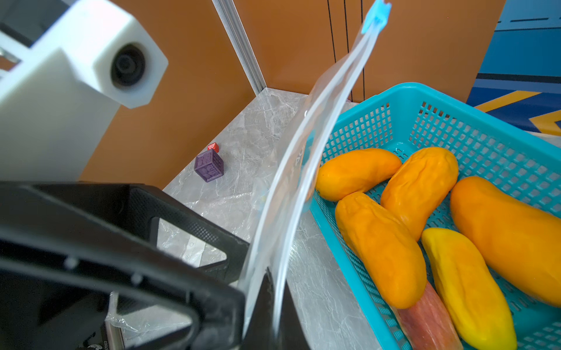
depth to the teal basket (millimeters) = 291
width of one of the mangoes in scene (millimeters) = 63
